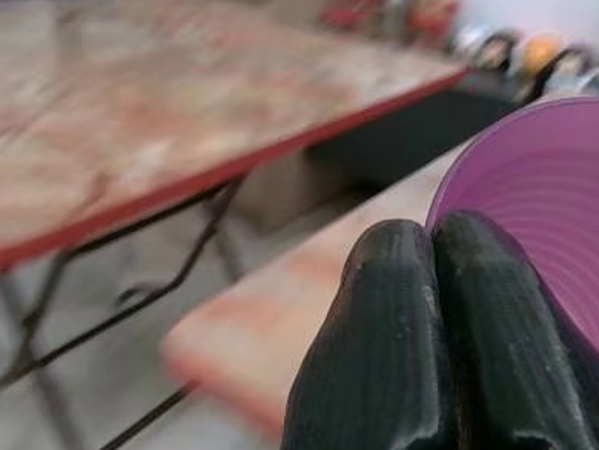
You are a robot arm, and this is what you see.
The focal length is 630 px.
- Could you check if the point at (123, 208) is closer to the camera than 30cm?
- Nope
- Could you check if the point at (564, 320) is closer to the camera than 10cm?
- Yep
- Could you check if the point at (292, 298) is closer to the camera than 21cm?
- Nope
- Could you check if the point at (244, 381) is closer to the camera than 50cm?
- Yep
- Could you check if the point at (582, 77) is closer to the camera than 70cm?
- Nope
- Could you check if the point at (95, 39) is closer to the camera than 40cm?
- Nope
